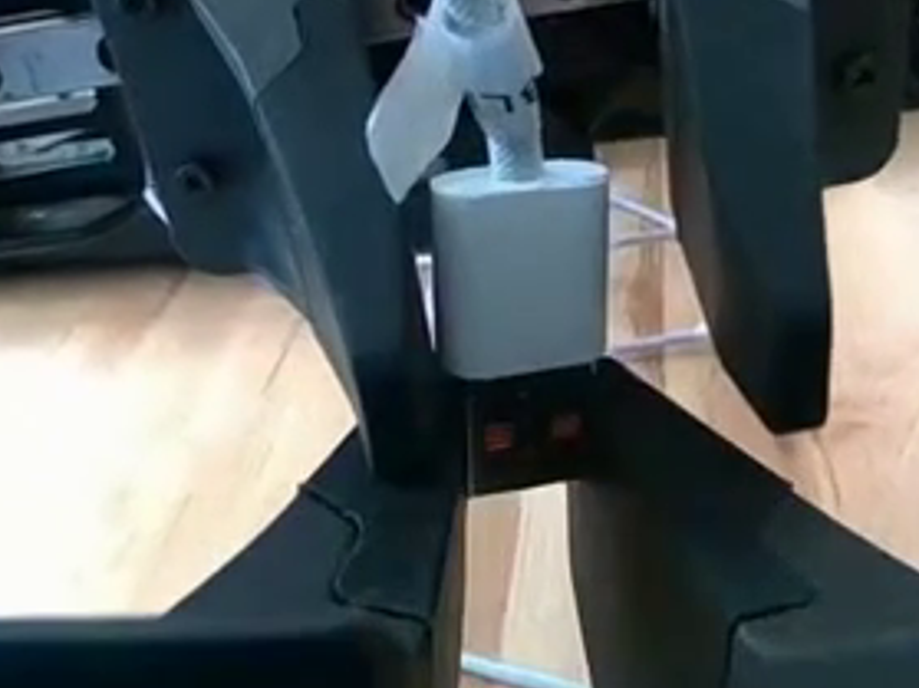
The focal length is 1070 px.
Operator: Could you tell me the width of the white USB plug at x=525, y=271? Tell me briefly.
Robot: Somewhere near 14 millimeters.
